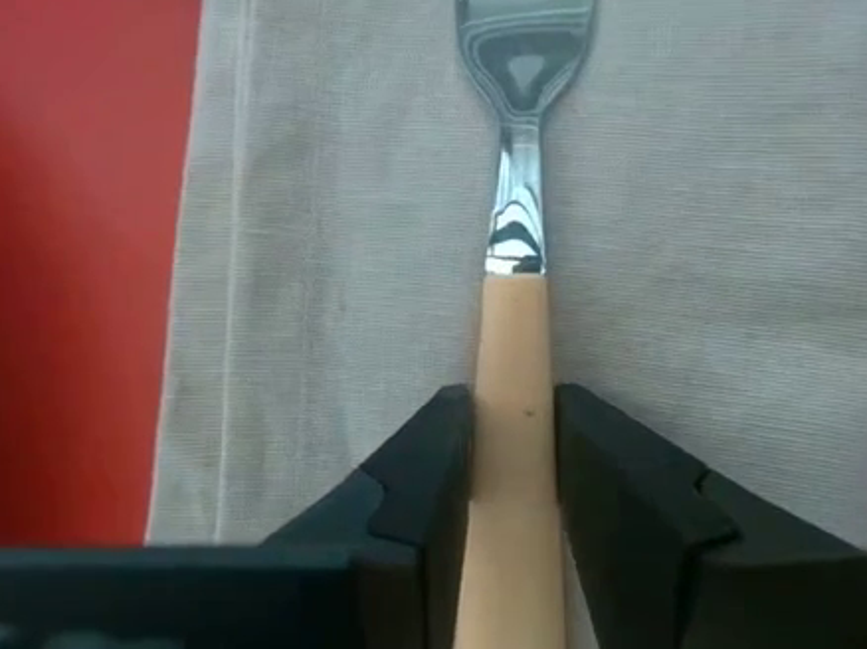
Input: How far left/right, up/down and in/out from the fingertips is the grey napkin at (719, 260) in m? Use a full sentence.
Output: The hand-frame displacement from the fingertips to the grey napkin at (719, 260) is 0.027 meters right, 0.031 meters up and 0.007 meters back.
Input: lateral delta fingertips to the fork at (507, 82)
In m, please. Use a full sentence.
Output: To line the gripper up with the fork at (507, 82), it needs to move 0.003 meters left.
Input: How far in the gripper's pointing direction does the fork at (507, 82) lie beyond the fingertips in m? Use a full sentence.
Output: In the pointing direction, the distance still to close between the jaws and the fork at (507, 82) is 0.011 meters.
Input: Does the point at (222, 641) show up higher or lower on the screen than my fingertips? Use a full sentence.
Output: In the camera image, the point at (222, 641) appears lower than the fingertips.
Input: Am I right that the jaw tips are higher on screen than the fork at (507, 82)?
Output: No.
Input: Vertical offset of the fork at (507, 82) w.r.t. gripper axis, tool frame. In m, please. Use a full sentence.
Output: For the arm to point straight at the fork at (507, 82), its up/down shift in the gripper's own frame is 0.055 meters up.
